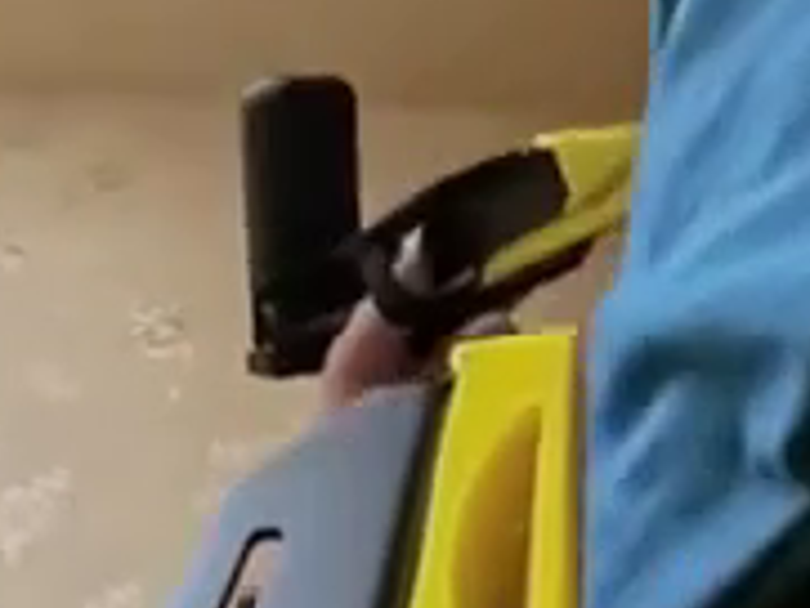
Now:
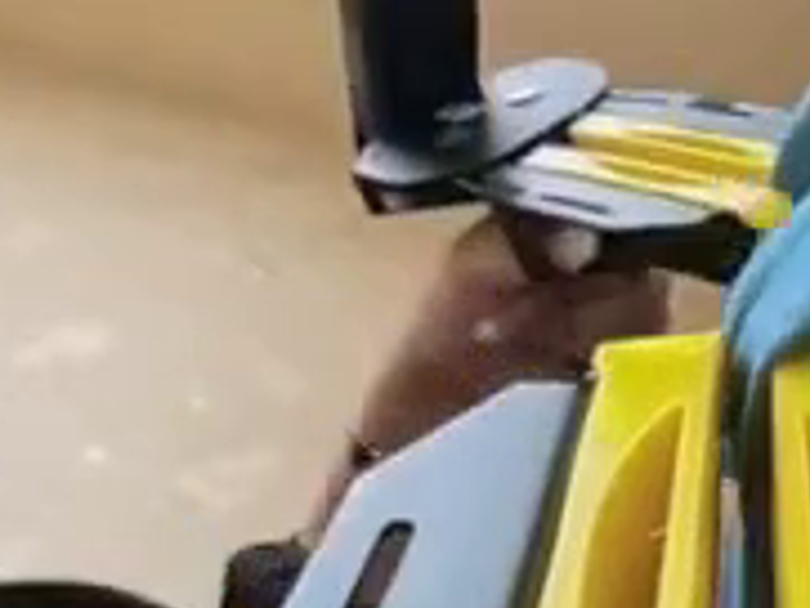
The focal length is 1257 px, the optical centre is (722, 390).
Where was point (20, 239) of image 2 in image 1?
out of view
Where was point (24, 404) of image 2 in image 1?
out of view
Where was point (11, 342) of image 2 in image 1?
out of view
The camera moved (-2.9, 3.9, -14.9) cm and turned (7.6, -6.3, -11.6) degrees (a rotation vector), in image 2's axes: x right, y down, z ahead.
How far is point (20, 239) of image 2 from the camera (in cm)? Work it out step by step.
In image 1: out of view, so can't triangulate
Estimated depth ~ 129.0 cm
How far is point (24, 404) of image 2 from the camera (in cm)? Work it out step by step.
In image 1: out of view, so can't triangulate
Estimated depth ~ 110.9 cm
